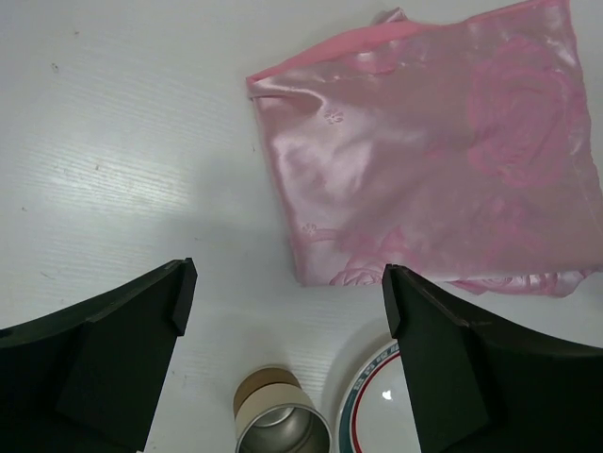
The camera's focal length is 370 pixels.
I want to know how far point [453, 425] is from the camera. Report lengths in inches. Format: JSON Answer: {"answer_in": 3.4}
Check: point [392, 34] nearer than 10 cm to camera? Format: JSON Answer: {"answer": false}
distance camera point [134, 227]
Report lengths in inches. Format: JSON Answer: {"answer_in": 12.5}
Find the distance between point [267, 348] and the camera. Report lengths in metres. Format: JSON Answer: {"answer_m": 0.358}
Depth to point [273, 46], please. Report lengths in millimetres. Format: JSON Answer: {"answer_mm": 333}
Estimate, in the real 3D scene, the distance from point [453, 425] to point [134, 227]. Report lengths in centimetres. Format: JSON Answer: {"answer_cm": 29.8}
